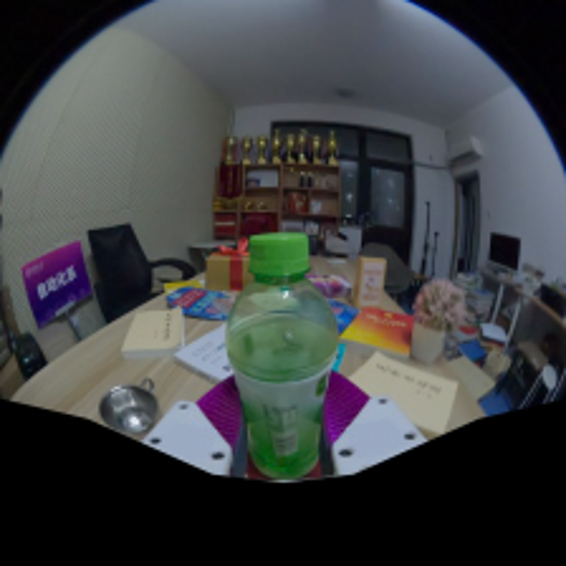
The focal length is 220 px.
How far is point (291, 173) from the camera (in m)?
2.881
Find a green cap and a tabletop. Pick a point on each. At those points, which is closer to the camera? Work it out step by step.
Green cap: at (279, 253), depth ≈ 8.6 cm
Tabletop: at (152, 370), depth ≈ 30.9 cm
Comparison: 8.6 < 30.9
Answer: green cap
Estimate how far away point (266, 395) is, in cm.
9.0
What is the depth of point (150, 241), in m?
1.802
